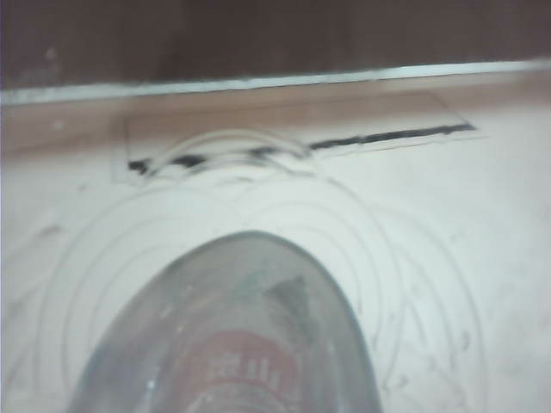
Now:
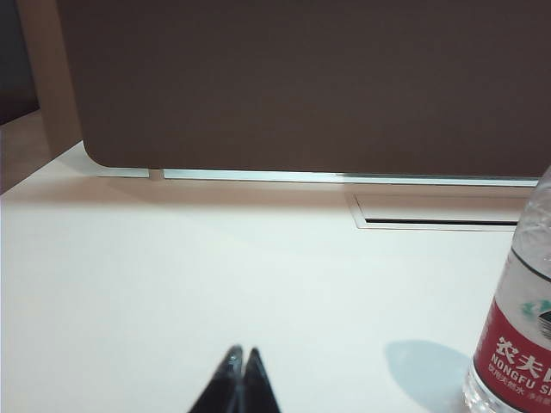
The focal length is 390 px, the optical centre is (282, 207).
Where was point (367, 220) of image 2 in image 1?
[130, 166]
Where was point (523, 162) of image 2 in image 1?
[352, 50]
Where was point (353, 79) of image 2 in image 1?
out of view
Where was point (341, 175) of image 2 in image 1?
[110, 85]
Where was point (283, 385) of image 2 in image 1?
out of view
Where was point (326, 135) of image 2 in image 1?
[54, 22]
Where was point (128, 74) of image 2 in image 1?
out of view
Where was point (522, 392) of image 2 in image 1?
out of view
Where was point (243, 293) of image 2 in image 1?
out of view
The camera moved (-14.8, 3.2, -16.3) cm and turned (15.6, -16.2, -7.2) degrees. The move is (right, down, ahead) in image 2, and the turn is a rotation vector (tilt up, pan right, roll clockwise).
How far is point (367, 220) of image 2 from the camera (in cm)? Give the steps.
Same point in image 1: (130, 166)
Lens distortion: small
With the camera's turn undone = (130, 166) rotated by (-15.6, 16.2, 7.2) degrees = (247, 262)
Parallax in x = 247 - 367 = -120 px
Pixels from centre = 247 - 282 = -35 px
Depth = (focal length * move right - pixels from centre * move ahead) / parallax = (390 * (-14.8) - (-35) * (-16.3)) / (-120) = (-5772 - 570.5) / (-120) = -6342.5 / (-120) = 52.9 cm
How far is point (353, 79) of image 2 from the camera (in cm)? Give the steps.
Same point in image 1: out of view, so can't triangulate
Estimated depth ~ 55.9 cm
